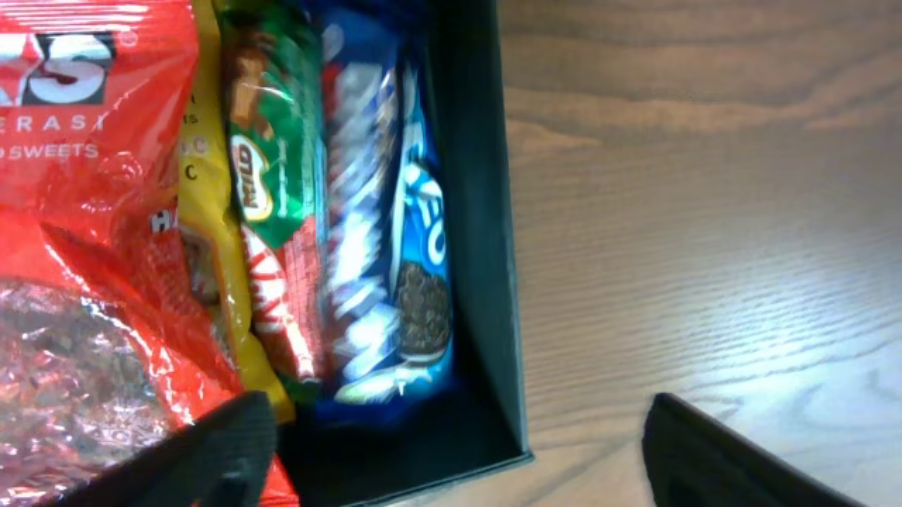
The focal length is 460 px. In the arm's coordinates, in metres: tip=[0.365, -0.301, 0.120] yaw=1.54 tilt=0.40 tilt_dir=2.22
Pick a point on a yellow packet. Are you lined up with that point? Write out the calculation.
Yellow packet: pixel (214, 248)
Where the gripper would land: (384, 302)
Gap right in the image ≈ -0.054 m
Gap up in the image ≈ 0.023 m
Image right, in the arm's axes = (cos(yaw), sin(yaw)) = (cos(1.54), sin(1.54)) = (0.031, 1.000)
Image up, in the arm's axes = (-sin(yaw), cos(yaw)) = (-1.000, 0.031)
Move = gap right · image right + gap up · image up = -0.054 · (0.031, 1.000) + 0.023 · (-1.000, 0.031) = (-0.025, -0.053) m
Target = tip + move = (0.365, -0.301) + (-0.025, -0.053) = (0.340, -0.354) m
Distance to move = √((-0.025)² + (-0.053)²) = 0.059 m
Lined up (within 0.02 m)? 0.059 ≥ 0.02, so no
